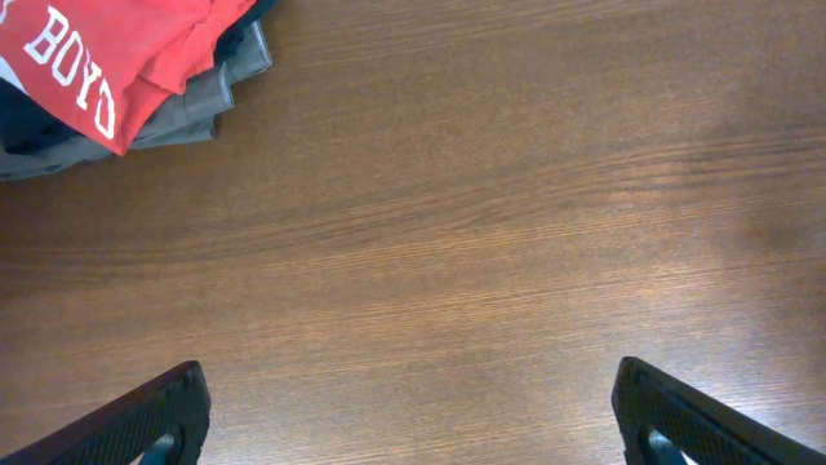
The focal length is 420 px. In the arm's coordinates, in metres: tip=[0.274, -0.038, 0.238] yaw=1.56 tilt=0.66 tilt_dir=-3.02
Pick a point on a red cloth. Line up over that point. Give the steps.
Red cloth: at (98, 56)
Going straight down, the gripper lands at: (442, 334)
Gap right in the picture ≈ -0.260 m
Gap up in the picture ≈ 0.207 m
Picture right, in the arm's axes = (cos(yaw), sin(yaw)) = (cos(1.56), sin(1.56)) = (0.011, 1.000)
Picture up, in the arm's axes = (-sin(yaw), cos(yaw)) = (-1.000, 0.011)
Move = gap right × picture right + gap up × picture up = -0.260 × (0.011, 1.000) + 0.207 × (-1.000, 0.011) = (-0.210, -0.258) m
New position = tip + move = (0.274, -0.038) + (-0.210, -0.258) = (0.064, -0.296) m
Distance to move = √((-0.210)² + (-0.258)²) = 0.333 m
Lined up already (within 0.02 m)? 0.333 ≥ 0.02, so no
